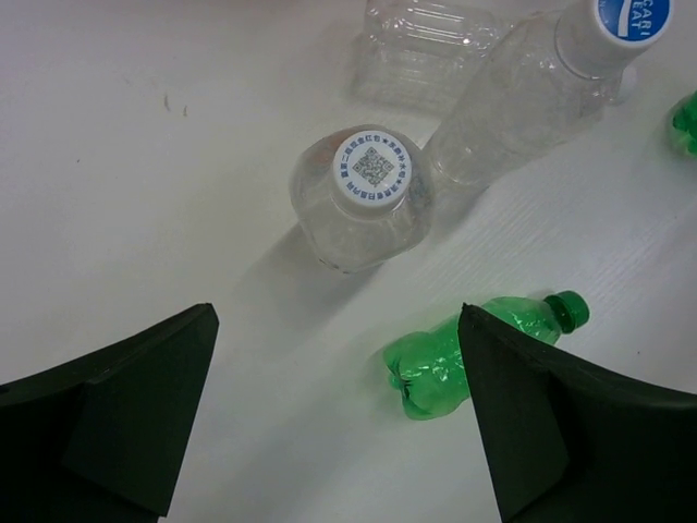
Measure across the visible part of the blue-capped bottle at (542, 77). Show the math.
True span ≈ 5.7 cm
Endpoints: (499, 42), (594, 121)
Span in the image = √((594 - 499)² + (121 - 42)²) = 124 px
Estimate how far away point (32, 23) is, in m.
0.349
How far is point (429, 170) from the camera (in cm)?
34.8
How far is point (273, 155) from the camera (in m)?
0.347
